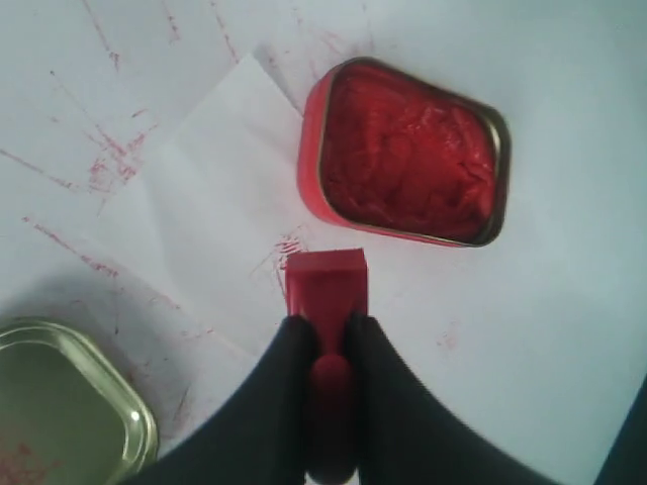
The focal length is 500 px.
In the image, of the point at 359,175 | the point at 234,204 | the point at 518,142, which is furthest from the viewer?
the point at 518,142

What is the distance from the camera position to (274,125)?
0.784ft

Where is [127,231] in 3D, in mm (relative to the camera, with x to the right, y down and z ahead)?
(-79, 5, 203)

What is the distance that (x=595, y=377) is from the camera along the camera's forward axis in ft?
1.20

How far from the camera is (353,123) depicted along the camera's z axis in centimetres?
25.2

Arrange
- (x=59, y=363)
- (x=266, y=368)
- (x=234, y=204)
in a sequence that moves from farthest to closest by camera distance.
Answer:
(x=234, y=204), (x=59, y=363), (x=266, y=368)

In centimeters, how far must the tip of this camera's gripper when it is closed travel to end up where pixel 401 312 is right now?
16.3

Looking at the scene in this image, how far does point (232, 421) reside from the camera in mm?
74

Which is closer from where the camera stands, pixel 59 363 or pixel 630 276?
pixel 59 363

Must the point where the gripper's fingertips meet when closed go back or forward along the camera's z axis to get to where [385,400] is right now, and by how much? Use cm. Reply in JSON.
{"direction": "back", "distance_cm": 4.0}

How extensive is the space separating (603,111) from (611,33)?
68 mm

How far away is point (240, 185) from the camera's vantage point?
0.752 feet

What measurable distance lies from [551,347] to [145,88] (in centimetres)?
30.0

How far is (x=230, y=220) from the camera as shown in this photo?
226 mm

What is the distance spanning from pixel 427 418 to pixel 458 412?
0.794 feet

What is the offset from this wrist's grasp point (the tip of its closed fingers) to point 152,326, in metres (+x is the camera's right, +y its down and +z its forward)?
(-0.072, 0.012, 0.087)

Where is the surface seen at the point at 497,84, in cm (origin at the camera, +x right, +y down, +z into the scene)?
(11.4, -8.8, 32.5)

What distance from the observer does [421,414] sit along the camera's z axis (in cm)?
7.6

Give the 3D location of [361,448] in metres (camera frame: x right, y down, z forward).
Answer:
(0.008, 0.045, 0.098)

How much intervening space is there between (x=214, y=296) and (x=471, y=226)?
0.503 feet

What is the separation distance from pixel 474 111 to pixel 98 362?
233 millimetres

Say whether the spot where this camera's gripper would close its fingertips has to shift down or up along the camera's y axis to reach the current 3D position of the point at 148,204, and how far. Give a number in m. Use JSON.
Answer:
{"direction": "up", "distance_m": 0.038}

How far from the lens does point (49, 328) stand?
185 mm

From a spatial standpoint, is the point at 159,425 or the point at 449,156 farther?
the point at 449,156

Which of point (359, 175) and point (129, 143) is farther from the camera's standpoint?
point (359, 175)

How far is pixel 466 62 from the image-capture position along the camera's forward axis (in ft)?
1.01
